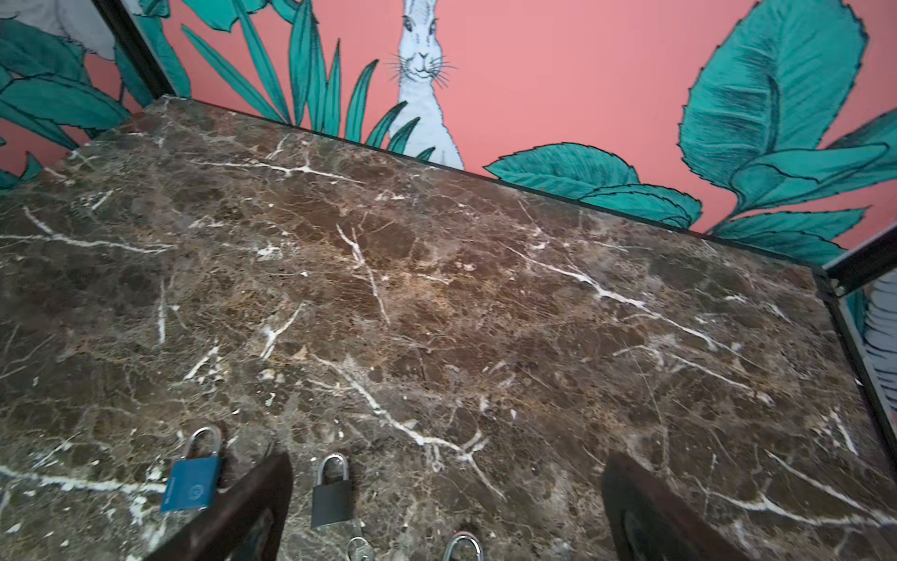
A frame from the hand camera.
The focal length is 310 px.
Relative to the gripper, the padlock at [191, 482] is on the left.
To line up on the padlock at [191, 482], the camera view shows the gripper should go down.
